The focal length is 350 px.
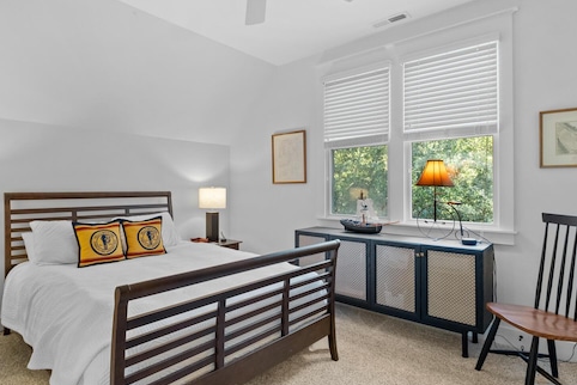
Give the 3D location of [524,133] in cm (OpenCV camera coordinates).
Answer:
(185, -47, 301)

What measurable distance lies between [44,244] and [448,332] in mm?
3533

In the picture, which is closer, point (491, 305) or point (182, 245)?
point (491, 305)

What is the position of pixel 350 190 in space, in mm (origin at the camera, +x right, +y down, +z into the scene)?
(670, -22, 4067)

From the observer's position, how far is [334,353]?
2.67m

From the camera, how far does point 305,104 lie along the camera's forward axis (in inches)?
170

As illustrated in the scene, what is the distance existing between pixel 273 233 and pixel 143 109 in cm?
220

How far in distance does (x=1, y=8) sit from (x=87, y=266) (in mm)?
2030

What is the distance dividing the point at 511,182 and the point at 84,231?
11.7 ft

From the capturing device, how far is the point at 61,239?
2.82 meters

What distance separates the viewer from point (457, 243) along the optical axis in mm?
3057

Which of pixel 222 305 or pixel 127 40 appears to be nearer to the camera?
pixel 222 305

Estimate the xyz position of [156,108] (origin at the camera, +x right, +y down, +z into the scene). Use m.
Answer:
(-1.52, -0.96, 3.89)

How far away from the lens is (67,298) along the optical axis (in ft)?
6.70

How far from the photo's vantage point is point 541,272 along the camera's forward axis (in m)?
2.56

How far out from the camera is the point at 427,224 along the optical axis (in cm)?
346

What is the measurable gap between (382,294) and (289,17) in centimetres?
261

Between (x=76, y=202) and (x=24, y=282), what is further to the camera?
(x=76, y=202)

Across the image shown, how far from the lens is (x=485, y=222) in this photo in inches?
127

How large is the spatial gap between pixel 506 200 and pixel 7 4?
13.5ft

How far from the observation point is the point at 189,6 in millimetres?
2882

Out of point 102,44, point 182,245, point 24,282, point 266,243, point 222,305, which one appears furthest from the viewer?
point 266,243

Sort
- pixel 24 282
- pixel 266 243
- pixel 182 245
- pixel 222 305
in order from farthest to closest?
pixel 266 243, pixel 182 245, pixel 24 282, pixel 222 305
